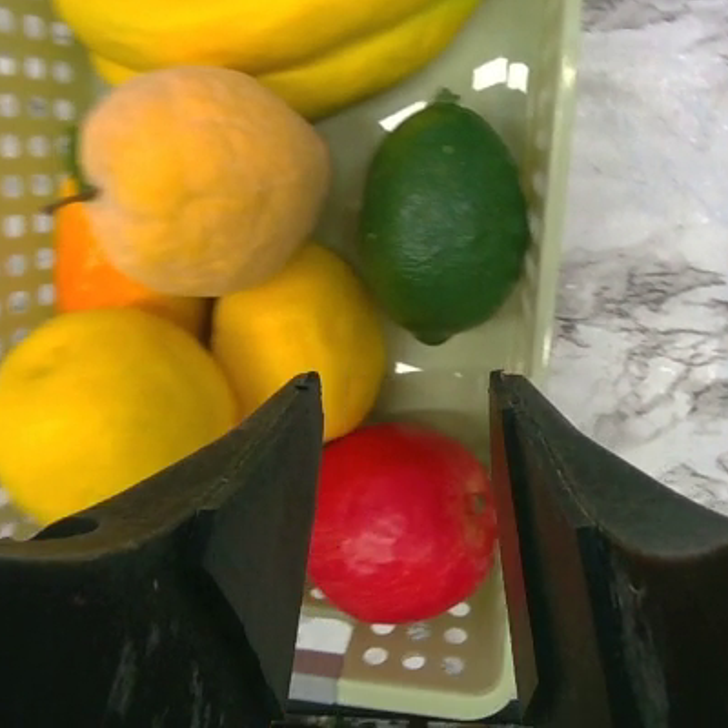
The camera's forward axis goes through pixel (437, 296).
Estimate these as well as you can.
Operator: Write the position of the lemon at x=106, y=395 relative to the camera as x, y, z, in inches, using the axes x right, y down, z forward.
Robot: (-3.9, 1.2, 8.4)
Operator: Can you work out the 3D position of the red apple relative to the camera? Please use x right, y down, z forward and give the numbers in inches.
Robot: (-0.4, 3.1, 9.8)
